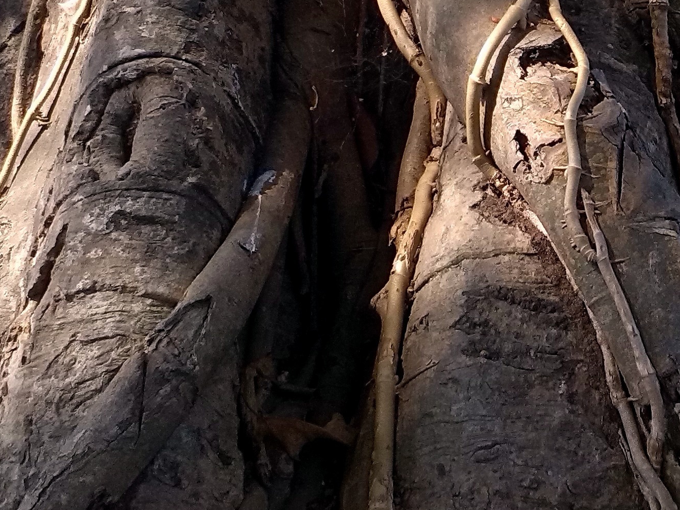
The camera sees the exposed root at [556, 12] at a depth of 2.61 meters.
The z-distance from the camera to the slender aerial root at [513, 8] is 2.60 meters.
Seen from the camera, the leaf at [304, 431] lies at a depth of 2.48 meters.
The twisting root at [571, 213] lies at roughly 2.40 meters from the camera.
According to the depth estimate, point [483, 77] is 2.55 meters from the camera.
